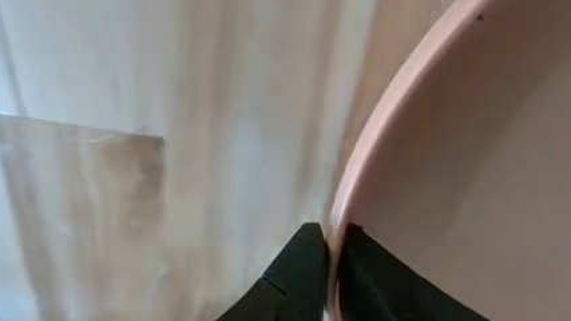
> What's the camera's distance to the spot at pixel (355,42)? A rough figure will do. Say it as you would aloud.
Ten centimetres.
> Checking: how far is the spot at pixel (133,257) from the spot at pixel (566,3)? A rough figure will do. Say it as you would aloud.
Thirteen centimetres.
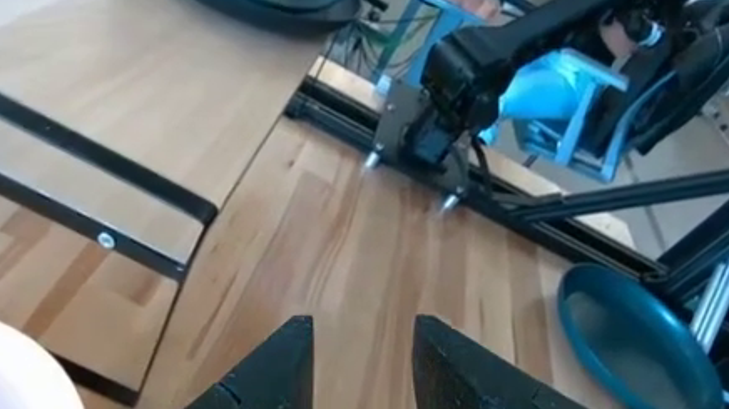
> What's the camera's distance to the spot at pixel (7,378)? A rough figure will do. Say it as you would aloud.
Twenty-eight centimetres.
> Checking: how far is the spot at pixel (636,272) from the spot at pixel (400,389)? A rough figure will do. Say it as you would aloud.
Forty-five centimetres.
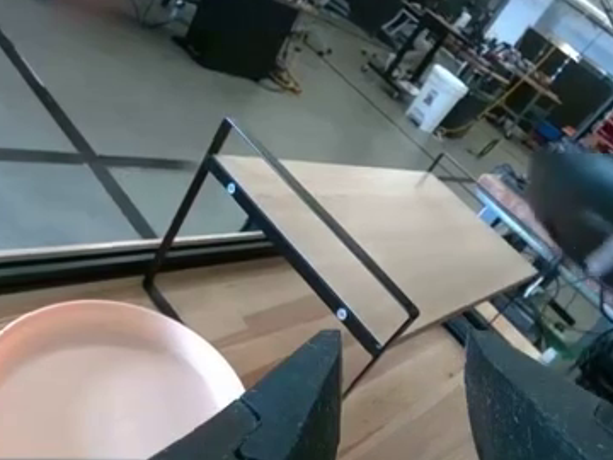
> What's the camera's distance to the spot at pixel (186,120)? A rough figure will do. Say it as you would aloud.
Two hundred ninety-five centimetres.
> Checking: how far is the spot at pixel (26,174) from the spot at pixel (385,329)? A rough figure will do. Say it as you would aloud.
One hundred eighty-seven centimetres.
